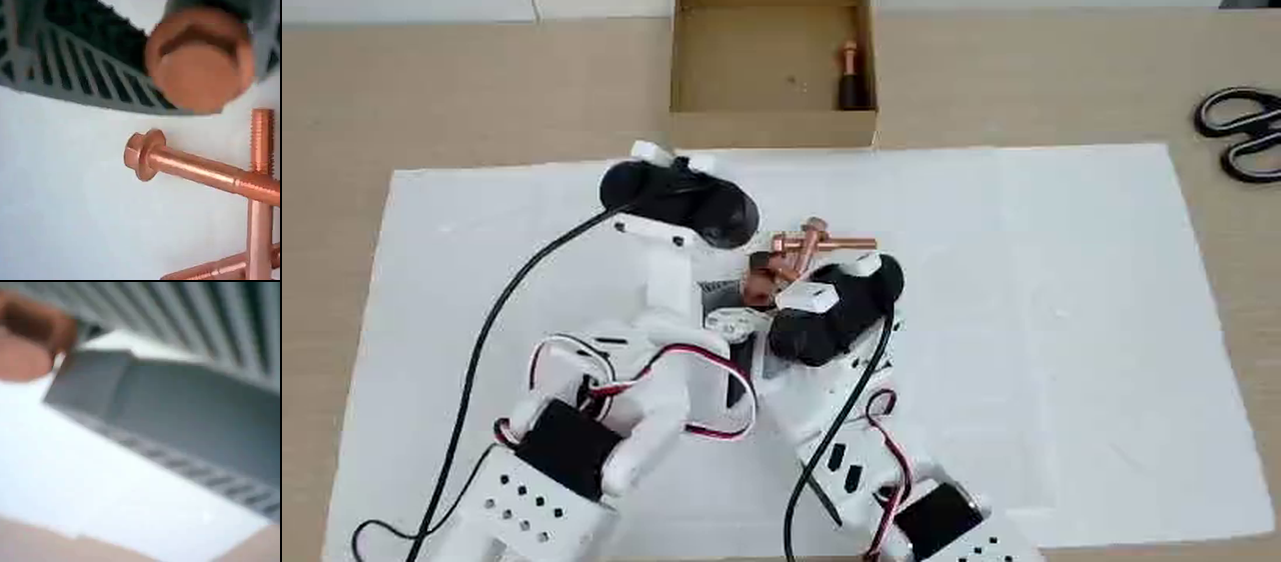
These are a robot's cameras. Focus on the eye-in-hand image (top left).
Query: Checking: how far is the surface at [58, 110] from my camera right now? A rough figure will do.
Result: The distance from the camera to the surface at [58, 110] comes out to 9in.
Query: What's the camera's distance to the surface at [55, 130]? A rough figure will do.
Result: The z-distance from the camera to the surface at [55, 130] is 9in.
Query: Between the surface at [165, 229] and the surface at [58, 110], how far is it? A rough figure will do.
Result: The estimated distance from the surface at [165, 229] to the surface at [58, 110] is 5in.
Query: What is the direct line distance between the surface at [35, 225] and the surface at [55, 130]? A rough figure will do.
Result: From the surface at [35, 225] to the surface at [55, 130] it is 3in.
Query: The surface at [165, 229] is less than 6in from camera, true? Write 1 for yes and 0 for no.
Result: 0
Query: Range to the surface at [18, 230]? A rough figure will do.
Result: The distance from the camera to the surface at [18, 230] is 8in.
Query: What's the camera depth reading for the surface at [26, 230]? A rough figure will do.
Result: The z-distance from the camera to the surface at [26, 230] is 8in.
